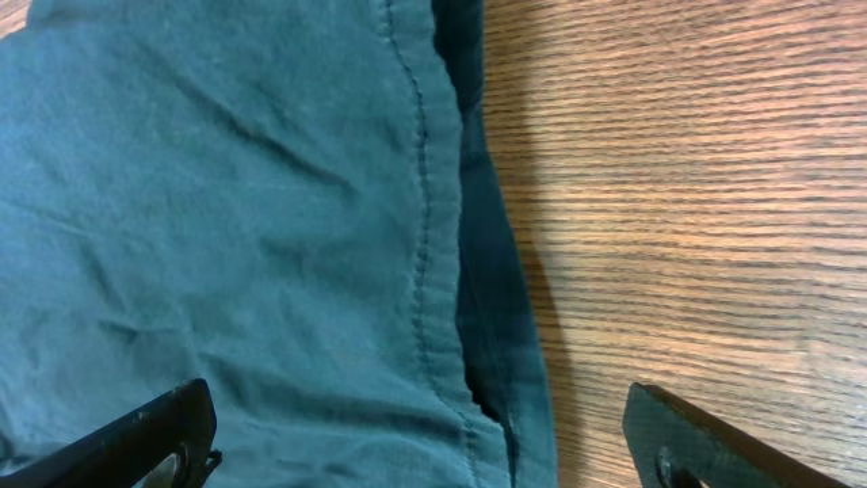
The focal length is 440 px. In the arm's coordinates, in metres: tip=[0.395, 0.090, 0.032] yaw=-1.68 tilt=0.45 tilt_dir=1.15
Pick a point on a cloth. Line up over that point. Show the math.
Cloth: pixel (258, 244)
Spot straight below the gripper: (488, 322)
Gap right in the picture ≈ -0.086 m
Gap up in the picture ≈ 0.013 m
Picture right, in the arm's axes = (cos(yaw), sin(yaw)) = (cos(-1.68), sin(-1.68)) = (-0.109, -0.994)
Picture up, in the arm's axes = (-sin(yaw), cos(yaw)) = (0.994, -0.109)
Move = gap right · picture right + gap up · picture up = -0.086 · (-0.109, -0.994) + 0.013 · (0.994, -0.109) = (0.022, 0.084) m
Target = tip + move = (0.395, 0.090) + (0.022, 0.084) = (0.417, 0.174) m
Length of the move = √(0.022² + 0.084²) = 0.087 m
Lined up already (within 0.02 m)? 0.087 ≥ 0.02, so no
